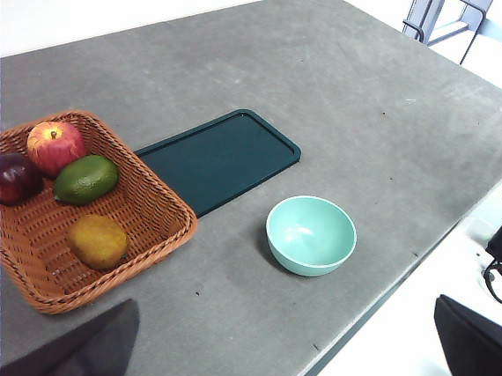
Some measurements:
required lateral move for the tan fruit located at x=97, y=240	left
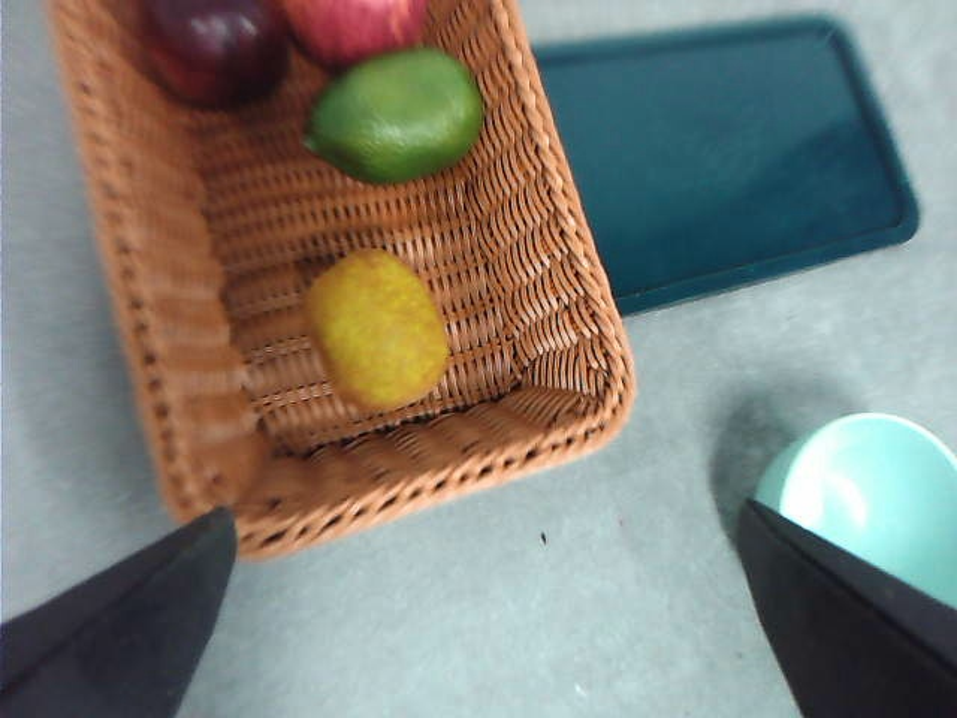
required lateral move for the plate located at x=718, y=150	right
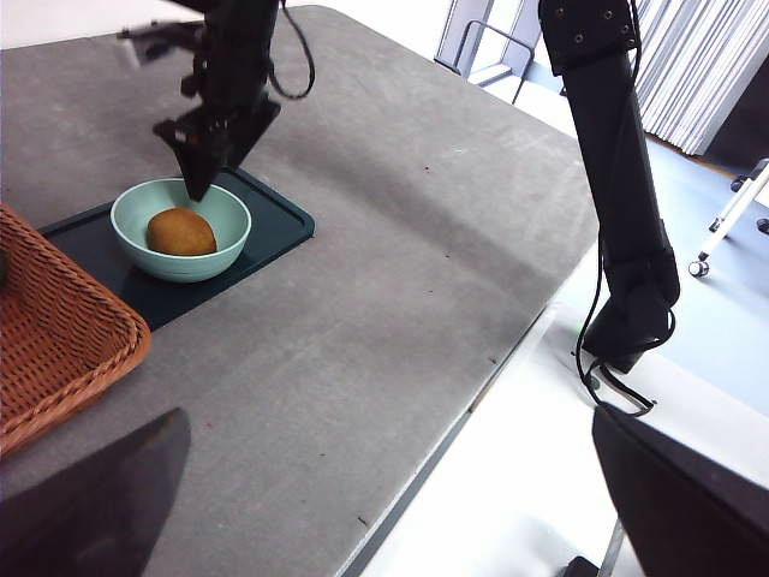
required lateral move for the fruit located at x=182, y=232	left
